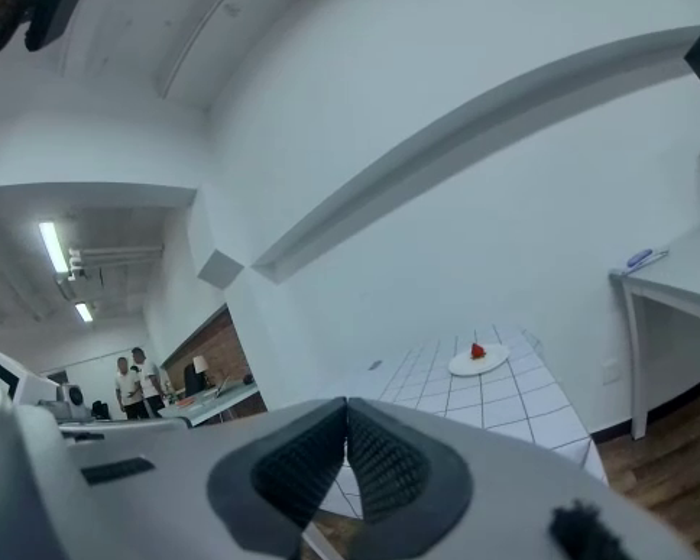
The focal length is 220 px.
From the viewpoint of this shot, is the point at column 174, row 295 under 190 inches away? Answer yes or no. -> yes
From the viewpoint of this shot, is the point at column 253, row 210 under 90 inches away? Answer yes or no. -> yes
From the viewpoint of this shot, is the point at column 180, row 190 under 36 inches away? Answer yes or no. -> no
From the viewpoint of this shot, is the point at column 521, row 155 under 50 inches away? Answer yes or no. -> yes
